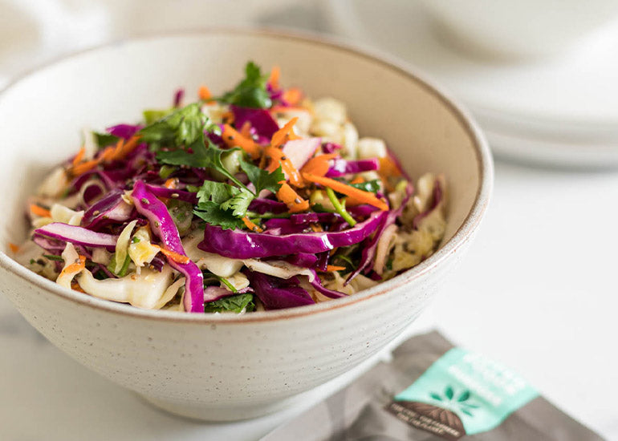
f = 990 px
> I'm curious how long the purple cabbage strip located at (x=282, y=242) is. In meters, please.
0.07
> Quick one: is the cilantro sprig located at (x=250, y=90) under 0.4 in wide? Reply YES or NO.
NO
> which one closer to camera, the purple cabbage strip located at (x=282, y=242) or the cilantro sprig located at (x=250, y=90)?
purple cabbage strip
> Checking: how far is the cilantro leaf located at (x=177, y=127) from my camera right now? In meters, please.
0.41
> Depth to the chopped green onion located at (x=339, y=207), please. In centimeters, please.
40
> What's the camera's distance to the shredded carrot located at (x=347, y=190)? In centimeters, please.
40
